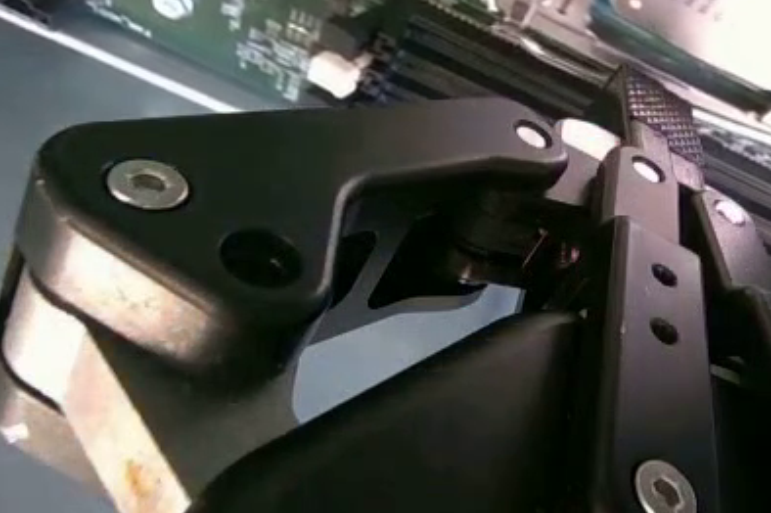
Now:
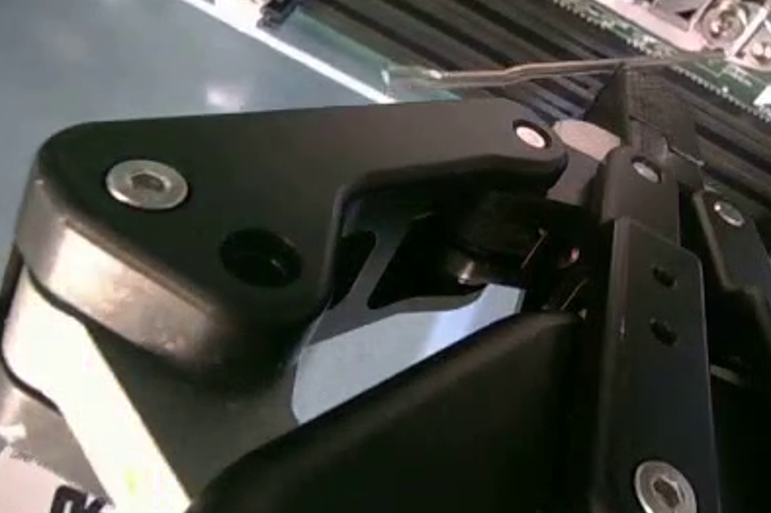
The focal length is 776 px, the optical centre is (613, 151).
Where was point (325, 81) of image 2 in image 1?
hidden
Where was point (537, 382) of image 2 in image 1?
on the gripper
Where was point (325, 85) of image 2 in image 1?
hidden
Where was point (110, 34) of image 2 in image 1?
hidden
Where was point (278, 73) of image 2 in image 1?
hidden
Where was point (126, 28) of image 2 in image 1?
hidden
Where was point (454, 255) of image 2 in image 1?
on the gripper
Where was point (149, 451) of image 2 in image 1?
on the gripper
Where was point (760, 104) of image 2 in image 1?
out of view
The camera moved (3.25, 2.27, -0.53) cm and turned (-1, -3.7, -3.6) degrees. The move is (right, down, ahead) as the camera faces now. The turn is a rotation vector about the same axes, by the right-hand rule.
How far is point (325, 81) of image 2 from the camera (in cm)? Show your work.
In image 1: hidden, so can't triangulate
Depth: about 19.1 cm
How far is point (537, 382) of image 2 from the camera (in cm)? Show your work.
In image 1: it moves with the camera, so can't triangulate
Depth: about 7.7 cm
